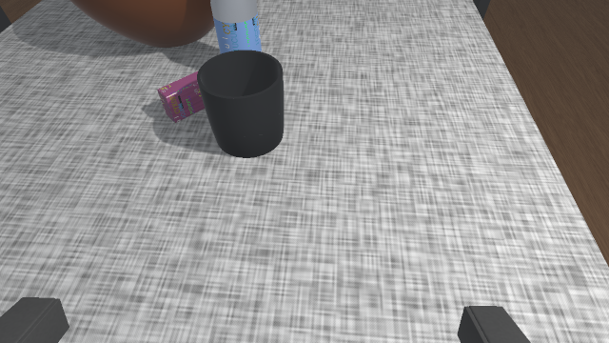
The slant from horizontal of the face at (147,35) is 50 degrees.
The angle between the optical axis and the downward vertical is 41 degrees.
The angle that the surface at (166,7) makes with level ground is 73 degrees.
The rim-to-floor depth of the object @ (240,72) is 7 cm.
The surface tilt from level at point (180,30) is 52 degrees.
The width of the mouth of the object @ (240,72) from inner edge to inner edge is 7 cm.
